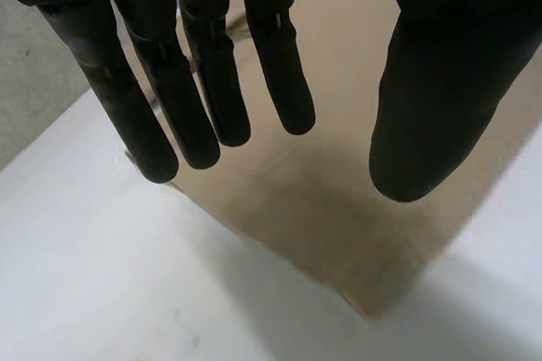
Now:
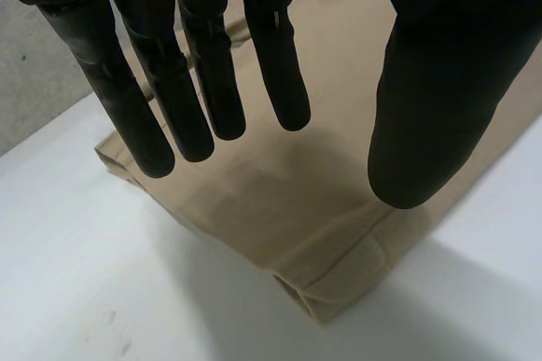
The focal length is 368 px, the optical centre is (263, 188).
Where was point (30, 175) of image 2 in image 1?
[57, 175]
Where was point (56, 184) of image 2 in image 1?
[88, 185]
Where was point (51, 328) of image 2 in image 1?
[123, 326]
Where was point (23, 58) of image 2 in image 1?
[27, 53]
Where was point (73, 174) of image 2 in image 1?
[103, 175]
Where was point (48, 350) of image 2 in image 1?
[125, 344]
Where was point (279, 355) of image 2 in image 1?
[327, 344]
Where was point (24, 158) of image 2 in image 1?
[46, 155]
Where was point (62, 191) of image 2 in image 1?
[96, 193]
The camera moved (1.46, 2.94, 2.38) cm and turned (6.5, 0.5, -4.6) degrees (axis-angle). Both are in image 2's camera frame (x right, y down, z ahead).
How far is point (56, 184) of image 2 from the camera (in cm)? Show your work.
Same point in image 1: (88, 185)
Lens distortion: small
Corrected for the turn = (88, 185) rotated by (-6.5, -0.5, 4.6) degrees = (83, 213)
Shift in y = 213 − 184 = 29 px
Pixels from centre = 213 − 188 = 25 px
Depth = (focal length × move down − pixels from centre × move ahead) ÷ shift = (368 × 2.94 − 25 × 2.38) ÷ 29 = (1081.92 − 59.5) ÷ 29 = 1022.42 ÷ 29 = 35.3 cm
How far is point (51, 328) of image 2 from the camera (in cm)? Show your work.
Same point in image 1: (123, 326)
Lens distortion: small
Corrected for the turn = (123, 326) rotated by (-6.5, -0.5, 4.6) degrees = (99, 364)
Shift in x = 99 − 51 = 48 px
Pixels from centre = 99 − 263 = -164 px
Depth = (focal length × move right − pixels from centre × move ahead) ÷ shift = (368 × 1.46 − (-164) × 2.38) ÷ 48 = (537.28 − (-390.32)) ÷ 48 = 927.6 ÷ 48 = 19.3 cm
